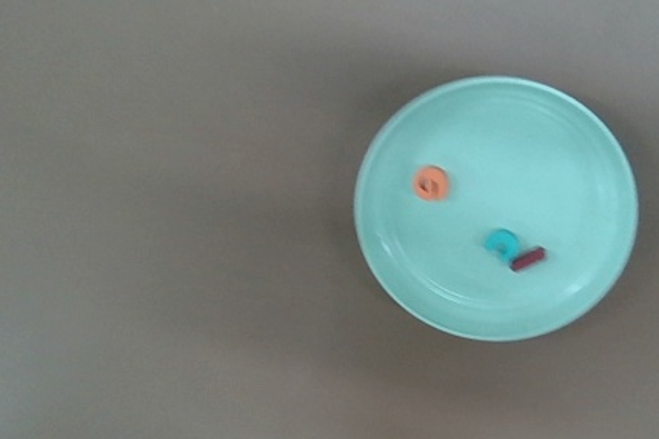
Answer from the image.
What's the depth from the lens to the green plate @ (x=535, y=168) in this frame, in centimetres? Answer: Roughly 42.4 centimetres from the viewpoint.
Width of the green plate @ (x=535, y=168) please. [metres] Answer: Something like 0.197 metres.
